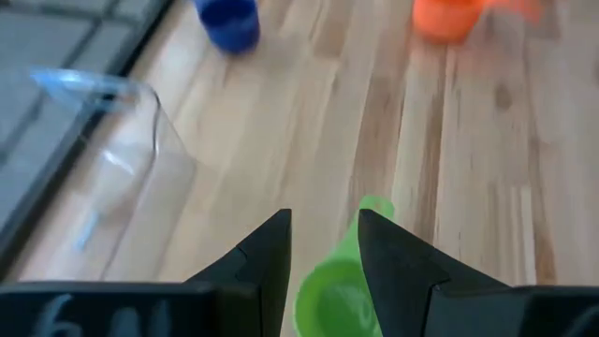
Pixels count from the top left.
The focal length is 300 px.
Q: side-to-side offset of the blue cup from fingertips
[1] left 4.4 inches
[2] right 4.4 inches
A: [1]
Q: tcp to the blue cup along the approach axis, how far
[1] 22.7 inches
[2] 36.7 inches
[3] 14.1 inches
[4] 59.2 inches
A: [3]
